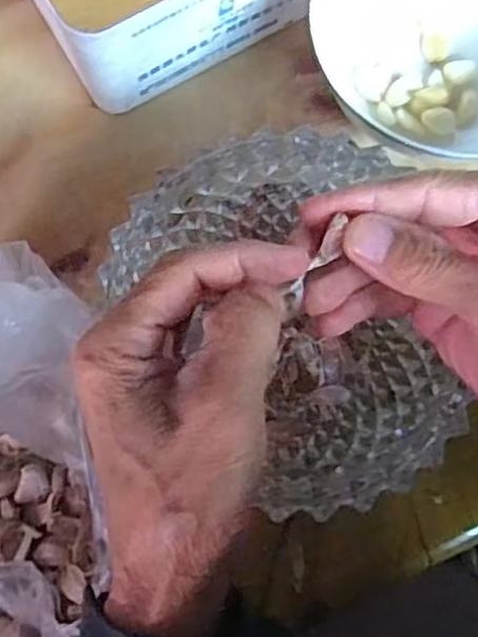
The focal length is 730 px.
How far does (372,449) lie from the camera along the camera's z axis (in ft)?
1.193

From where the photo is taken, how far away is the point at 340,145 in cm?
36.8

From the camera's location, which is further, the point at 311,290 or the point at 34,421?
the point at 34,421

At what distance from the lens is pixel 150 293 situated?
0.257 meters

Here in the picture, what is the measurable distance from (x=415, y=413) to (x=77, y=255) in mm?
192

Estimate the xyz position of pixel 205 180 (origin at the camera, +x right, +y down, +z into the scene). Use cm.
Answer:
(-1.8, -7.4, 38.2)

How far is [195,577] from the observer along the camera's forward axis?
0.243 m

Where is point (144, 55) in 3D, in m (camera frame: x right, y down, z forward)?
(-0.048, -0.132, 0.351)

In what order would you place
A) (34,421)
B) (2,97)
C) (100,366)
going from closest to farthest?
(100,366)
(34,421)
(2,97)

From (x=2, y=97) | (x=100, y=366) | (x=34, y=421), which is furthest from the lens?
(x=2, y=97)

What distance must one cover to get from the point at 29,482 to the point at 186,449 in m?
0.150

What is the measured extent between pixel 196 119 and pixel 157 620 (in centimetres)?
26.5

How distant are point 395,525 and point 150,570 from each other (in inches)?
6.86

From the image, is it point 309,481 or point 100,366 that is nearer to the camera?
point 100,366

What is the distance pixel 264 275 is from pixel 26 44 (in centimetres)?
23.4

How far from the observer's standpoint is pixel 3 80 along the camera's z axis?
0.400m

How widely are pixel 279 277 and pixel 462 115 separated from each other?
0.185m

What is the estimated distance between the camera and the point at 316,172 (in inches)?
15.16

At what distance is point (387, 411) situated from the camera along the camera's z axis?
0.371 meters

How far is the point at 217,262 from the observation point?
264 millimetres

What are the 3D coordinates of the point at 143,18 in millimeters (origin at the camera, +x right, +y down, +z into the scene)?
(-44, -138, 321)

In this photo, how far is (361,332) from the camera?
0.381m
